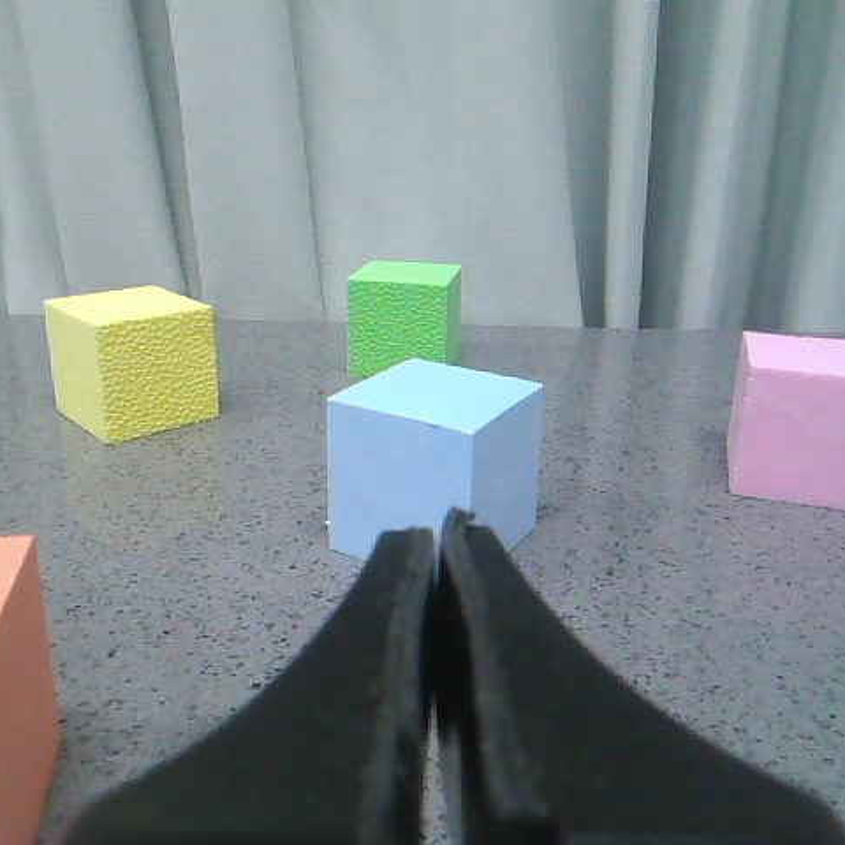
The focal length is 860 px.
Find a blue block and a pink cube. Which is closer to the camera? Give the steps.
Blue block: at (430, 439), depth ≈ 29.0 cm
Pink cube: at (822, 404), depth ≈ 35.6 cm
Compare the depths: 29.0 < 35.6
Closer: blue block
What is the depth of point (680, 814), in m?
0.06
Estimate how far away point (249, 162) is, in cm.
59.8
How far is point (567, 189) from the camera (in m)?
0.62
